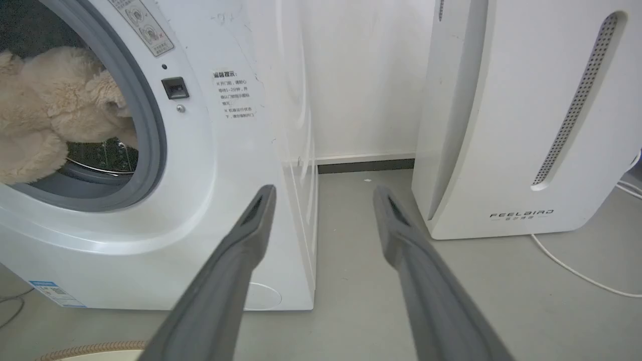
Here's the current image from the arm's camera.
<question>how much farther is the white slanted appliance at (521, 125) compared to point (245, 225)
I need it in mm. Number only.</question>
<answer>326</answer>
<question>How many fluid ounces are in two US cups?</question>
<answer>16 fluid ounces.</answer>
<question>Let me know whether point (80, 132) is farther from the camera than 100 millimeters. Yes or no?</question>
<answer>Yes</answer>
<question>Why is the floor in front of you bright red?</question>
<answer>It isn't red; the floor is grey.</answer>
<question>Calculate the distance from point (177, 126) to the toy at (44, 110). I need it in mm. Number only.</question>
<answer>177</answer>
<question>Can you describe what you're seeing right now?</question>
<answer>My two gripper fingers reach over a grey floor, with an open front-loading washing machine holding something fluffy and beige on the left and a white appliance on the right.</answer>
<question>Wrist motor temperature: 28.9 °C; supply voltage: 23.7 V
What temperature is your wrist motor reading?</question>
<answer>28.9 °C</answer>
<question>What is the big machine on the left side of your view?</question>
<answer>A white front-loading washing machine.</answer>
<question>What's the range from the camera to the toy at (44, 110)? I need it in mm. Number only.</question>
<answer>288</answer>
